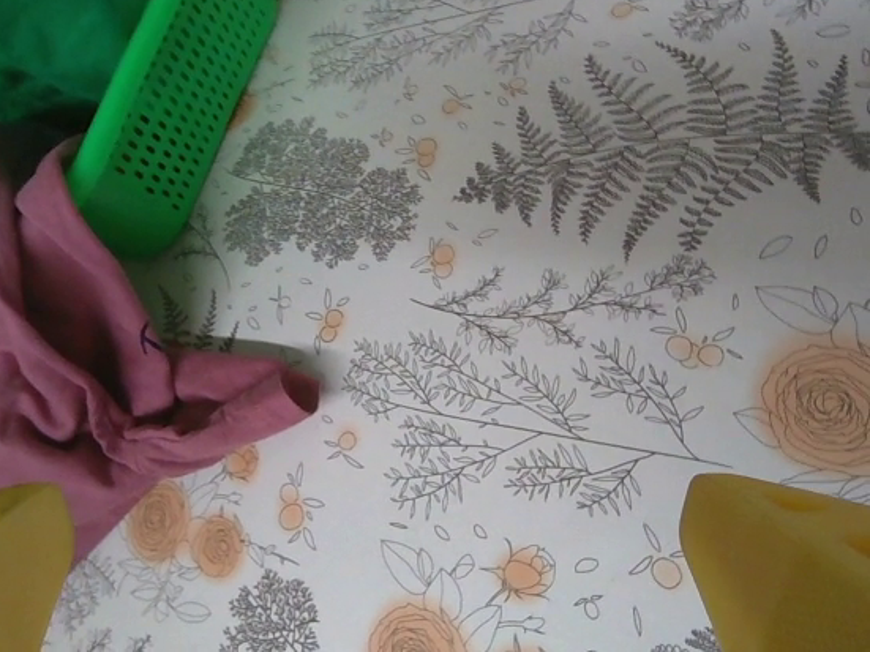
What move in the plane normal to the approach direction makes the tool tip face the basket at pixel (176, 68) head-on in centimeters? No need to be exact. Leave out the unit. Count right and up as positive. (-10, 3)
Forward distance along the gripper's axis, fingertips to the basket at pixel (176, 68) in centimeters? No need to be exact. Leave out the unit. 26
